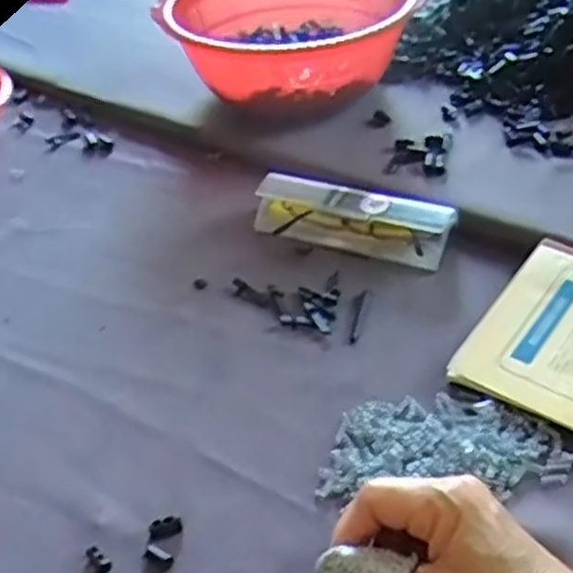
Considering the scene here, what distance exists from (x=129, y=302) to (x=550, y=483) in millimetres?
322

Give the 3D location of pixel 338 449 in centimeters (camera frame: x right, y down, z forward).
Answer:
(3.0, 9.5, 42.7)

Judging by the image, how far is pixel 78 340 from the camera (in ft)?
1.75

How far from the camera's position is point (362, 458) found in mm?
416

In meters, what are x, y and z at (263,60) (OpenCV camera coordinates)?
(-0.019, -0.195, 0.648)

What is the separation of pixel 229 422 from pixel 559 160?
36.0 centimetres

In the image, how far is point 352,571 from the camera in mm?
330

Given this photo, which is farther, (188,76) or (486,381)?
(188,76)

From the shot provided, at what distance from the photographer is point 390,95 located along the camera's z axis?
744 mm

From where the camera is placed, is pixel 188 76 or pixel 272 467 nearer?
pixel 272 467

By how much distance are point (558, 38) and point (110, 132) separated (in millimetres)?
450

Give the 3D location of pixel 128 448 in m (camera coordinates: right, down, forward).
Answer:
(-0.095, 0.097, 0.448)

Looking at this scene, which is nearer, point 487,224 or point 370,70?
point 487,224

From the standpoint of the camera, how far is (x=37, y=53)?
33.49 inches

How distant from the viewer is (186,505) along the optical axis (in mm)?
411

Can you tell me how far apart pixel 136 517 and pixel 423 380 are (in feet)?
0.63

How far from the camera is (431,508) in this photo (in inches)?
12.60

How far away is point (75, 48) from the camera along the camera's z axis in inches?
33.56

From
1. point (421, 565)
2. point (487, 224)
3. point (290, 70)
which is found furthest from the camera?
point (290, 70)

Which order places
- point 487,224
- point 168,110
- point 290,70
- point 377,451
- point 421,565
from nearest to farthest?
point 421,565, point 377,451, point 487,224, point 290,70, point 168,110

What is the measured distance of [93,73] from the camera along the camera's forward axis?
2.703ft

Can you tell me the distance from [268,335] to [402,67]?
1.254ft

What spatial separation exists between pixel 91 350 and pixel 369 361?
0.634 ft
